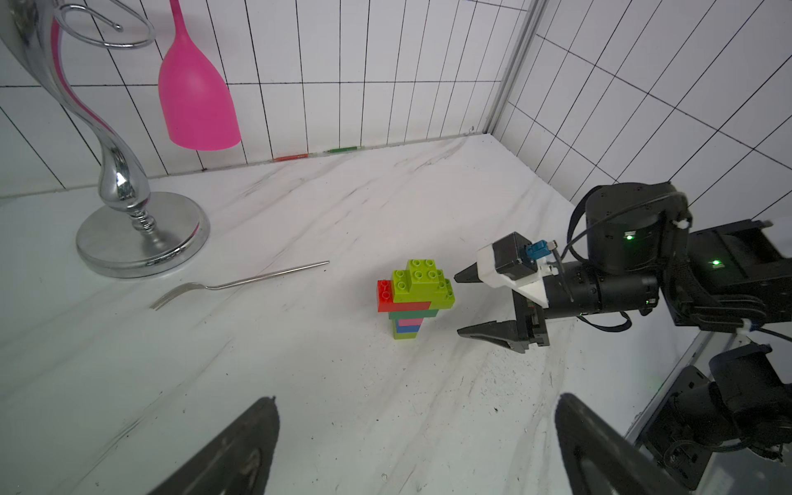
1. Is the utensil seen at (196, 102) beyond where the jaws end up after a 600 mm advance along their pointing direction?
nope
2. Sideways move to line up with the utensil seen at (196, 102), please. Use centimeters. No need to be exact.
I'd say 26 cm to the left.
